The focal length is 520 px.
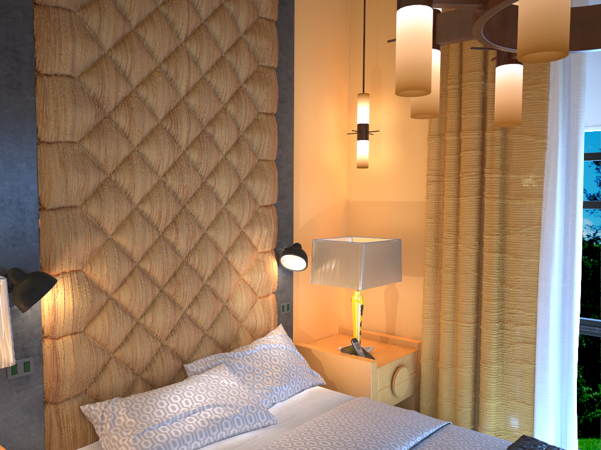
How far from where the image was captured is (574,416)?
3058 mm

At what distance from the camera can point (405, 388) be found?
3511 mm

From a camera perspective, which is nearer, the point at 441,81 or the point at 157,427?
the point at 157,427

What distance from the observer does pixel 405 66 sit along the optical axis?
4.08ft

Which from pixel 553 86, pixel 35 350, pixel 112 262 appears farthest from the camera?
pixel 553 86

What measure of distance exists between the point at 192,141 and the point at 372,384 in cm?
183

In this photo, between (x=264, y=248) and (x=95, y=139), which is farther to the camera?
(x=264, y=248)

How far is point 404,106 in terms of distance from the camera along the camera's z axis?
12.4 ft

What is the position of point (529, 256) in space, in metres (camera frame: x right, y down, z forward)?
(1.37, 0.12, 3.11)

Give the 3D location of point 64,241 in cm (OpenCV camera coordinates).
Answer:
(-105, 2, 232)

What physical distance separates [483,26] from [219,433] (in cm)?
201

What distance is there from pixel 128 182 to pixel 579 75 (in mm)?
2538

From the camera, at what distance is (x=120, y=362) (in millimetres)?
2602

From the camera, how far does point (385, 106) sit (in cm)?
387

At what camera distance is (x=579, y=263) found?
3.02m

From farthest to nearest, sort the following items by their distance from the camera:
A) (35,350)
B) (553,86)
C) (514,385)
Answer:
(514,385) > (553,86) > (35,350)

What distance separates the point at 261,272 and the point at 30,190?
1.46 m

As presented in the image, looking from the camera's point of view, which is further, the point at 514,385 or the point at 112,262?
the point at 514,385

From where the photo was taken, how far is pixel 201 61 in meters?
2.88

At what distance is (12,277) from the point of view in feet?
6.92

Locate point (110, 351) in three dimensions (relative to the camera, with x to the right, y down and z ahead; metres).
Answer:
(-0.93, 0.57, 2.56)

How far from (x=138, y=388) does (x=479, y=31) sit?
226 centimetres

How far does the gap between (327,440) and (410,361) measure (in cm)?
145
